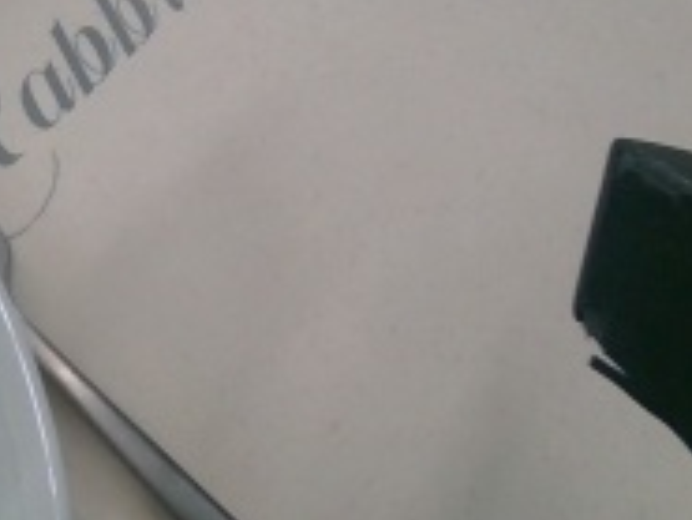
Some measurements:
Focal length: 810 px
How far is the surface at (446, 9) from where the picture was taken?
19.9 cm
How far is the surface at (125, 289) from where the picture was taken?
15.2 cm
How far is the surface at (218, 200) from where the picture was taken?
16.5 cm
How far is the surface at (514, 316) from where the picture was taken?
17.7 cm
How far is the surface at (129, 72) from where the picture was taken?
16.8 cm
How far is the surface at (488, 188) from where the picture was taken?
18.6 cm
